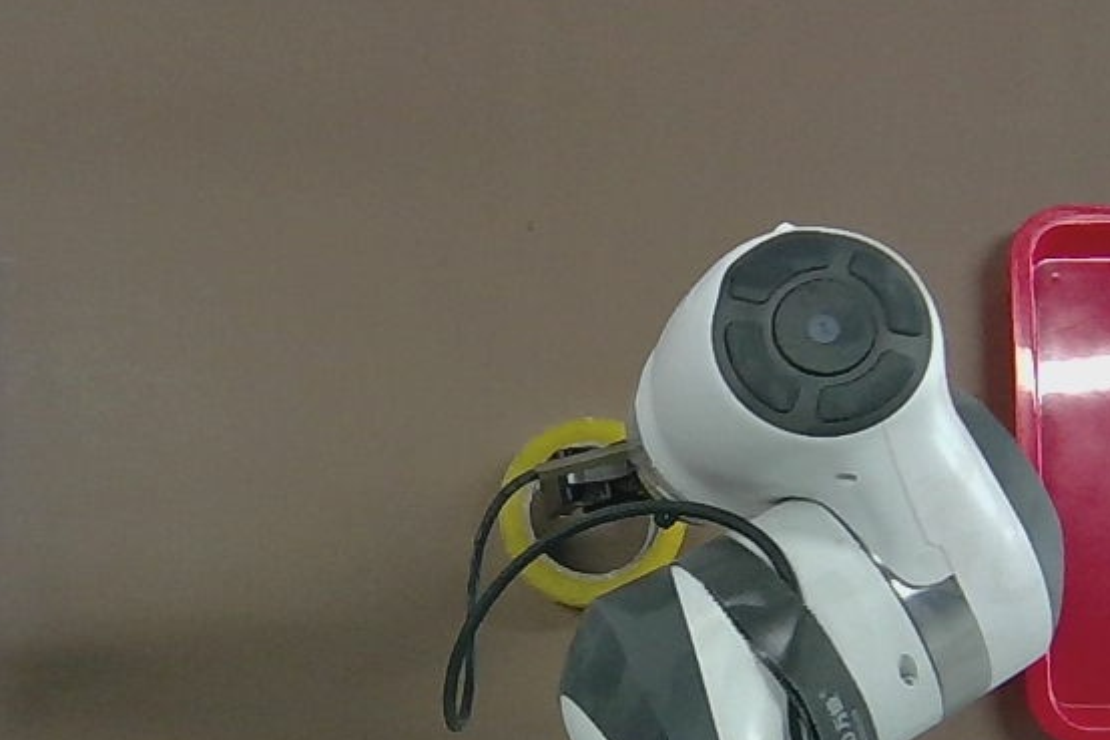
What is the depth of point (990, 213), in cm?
88.0
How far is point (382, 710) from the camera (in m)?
0.843
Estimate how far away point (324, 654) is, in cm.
84.6
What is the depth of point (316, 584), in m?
0.853
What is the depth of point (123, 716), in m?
0.845
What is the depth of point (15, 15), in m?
0.892
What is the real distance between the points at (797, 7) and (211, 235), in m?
0.406
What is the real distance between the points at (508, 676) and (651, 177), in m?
0.332
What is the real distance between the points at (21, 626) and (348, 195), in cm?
34.0
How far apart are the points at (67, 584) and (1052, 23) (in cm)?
72.4
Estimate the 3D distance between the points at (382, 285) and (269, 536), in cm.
17.5
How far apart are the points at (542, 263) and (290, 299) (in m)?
0.163
